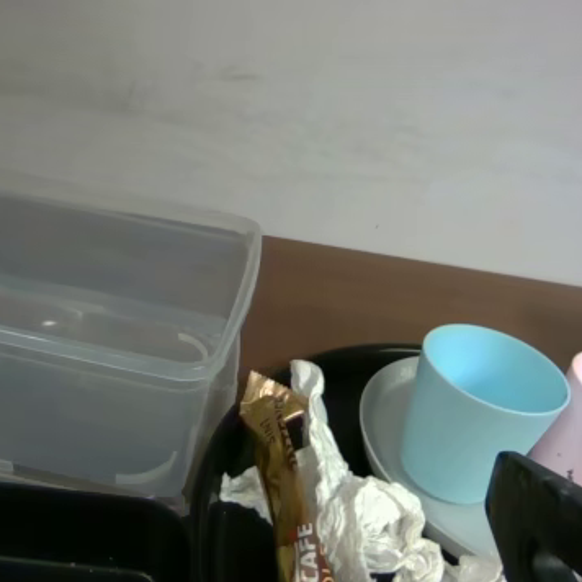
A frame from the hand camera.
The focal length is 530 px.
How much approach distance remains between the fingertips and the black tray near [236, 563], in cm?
10.5 cm.

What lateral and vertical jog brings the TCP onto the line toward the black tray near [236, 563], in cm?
Right 0.1 cm / down 16.0 cm.

